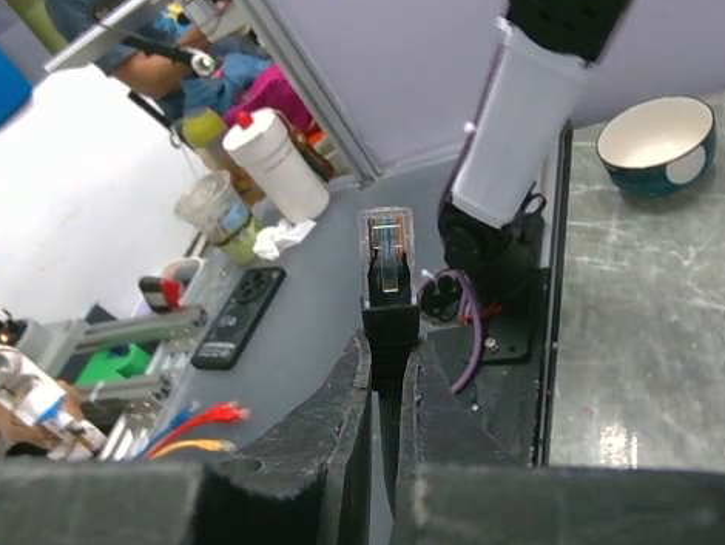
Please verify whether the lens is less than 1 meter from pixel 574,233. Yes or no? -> yes
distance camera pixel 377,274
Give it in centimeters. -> 13.5 centimeters
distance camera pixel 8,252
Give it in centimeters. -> 220.1 centimeters
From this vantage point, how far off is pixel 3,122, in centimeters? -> 222.9 centimeters
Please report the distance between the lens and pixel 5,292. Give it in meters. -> 2.178 meters
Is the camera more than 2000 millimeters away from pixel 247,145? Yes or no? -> no
